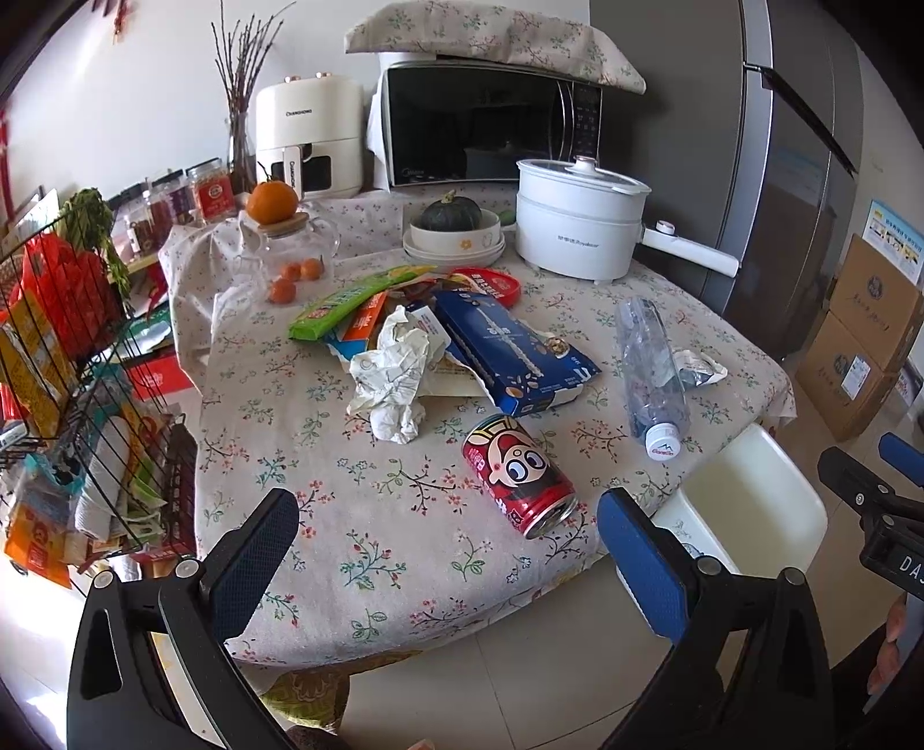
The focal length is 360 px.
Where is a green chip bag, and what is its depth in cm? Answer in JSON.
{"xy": [328, 311], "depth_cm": 35.3}
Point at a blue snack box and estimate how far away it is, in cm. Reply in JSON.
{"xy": [531, 373], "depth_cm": 32.3}
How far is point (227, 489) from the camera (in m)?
0.262
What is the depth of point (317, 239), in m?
0.493
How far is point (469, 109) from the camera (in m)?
0.499
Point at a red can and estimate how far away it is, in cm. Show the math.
Location: (514, 469)
Edge pixels: (492, 497), (543, 452)
Apparent size = sqrt((543 - 492)**2 + (497 - 452)**2) = 68 px
Physical size ~ 4.7 cm
Distance = focal length * physical size / apparent size = 360 * 4.7 / 68 = 24.9 cm
